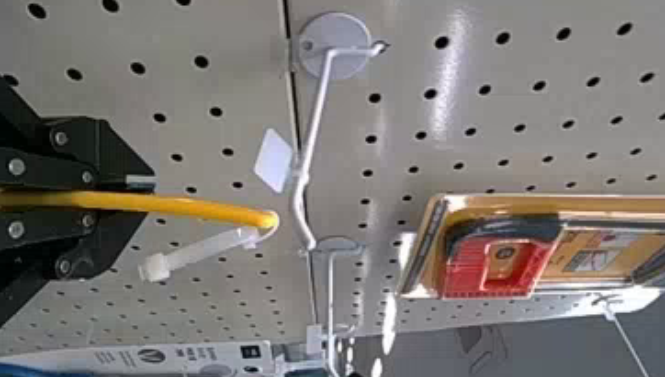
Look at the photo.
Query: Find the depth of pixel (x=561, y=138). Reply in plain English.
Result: Roughly 25.1 centimeters from the viewpoint.
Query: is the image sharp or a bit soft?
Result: It's a bit soft, with fine print too blurry to read easily.
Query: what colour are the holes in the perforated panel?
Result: black
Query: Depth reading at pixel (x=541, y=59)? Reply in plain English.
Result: The depth is 20.4 centimeters.
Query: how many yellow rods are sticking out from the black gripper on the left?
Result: There is one.
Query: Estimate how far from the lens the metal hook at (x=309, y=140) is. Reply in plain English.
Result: About 14.6 centimeters.
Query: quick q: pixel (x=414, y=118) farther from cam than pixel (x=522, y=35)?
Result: yes
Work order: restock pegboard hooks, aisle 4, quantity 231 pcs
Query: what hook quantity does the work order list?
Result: 231 pcs
